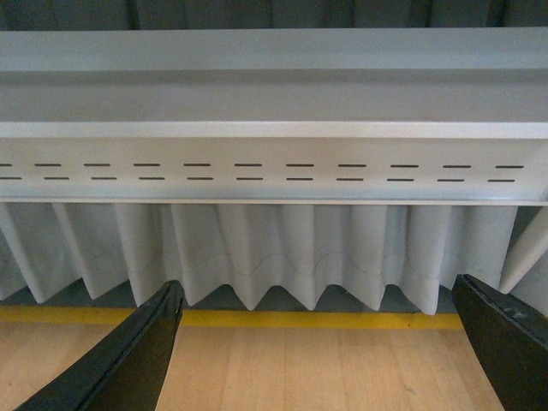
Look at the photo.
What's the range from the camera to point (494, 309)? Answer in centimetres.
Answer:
8.1 cm
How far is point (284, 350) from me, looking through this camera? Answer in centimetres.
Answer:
73.8 cm
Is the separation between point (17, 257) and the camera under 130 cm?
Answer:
Yes
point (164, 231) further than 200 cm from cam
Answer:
No
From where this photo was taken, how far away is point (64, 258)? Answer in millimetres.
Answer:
807 mm
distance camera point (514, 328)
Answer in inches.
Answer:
3.0 in
